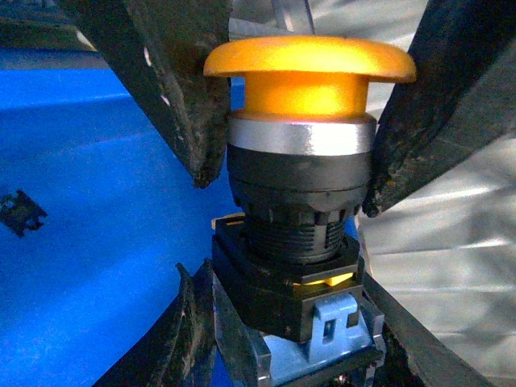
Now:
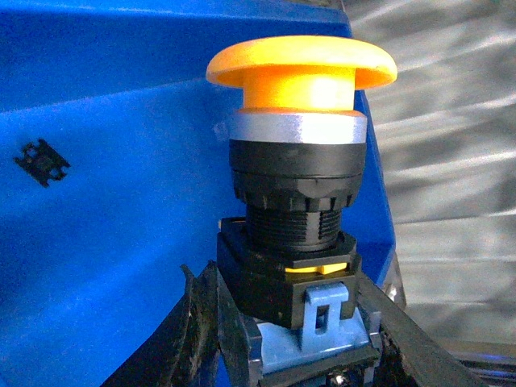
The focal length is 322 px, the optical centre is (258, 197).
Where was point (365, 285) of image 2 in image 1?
on the gripper
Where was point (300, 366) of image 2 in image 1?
moved
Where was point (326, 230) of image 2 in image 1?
on the gripper
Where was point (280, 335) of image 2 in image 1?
moved
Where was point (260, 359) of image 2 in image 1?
moved
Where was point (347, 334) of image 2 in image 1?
moved
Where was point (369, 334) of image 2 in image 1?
on the gripper
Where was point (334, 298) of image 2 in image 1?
moved
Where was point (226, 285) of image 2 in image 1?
on the gripper
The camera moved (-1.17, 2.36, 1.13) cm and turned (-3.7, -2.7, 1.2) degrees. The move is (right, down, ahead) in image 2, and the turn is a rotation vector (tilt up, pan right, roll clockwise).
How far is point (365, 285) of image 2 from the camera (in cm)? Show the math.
Match in image 1: it moves with the camera, so can't triangulate
Depth: about 8.5 cm
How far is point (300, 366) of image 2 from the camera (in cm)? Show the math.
Match in image 1: it moved, so can't triangulate
Depth: about 6.9 cm
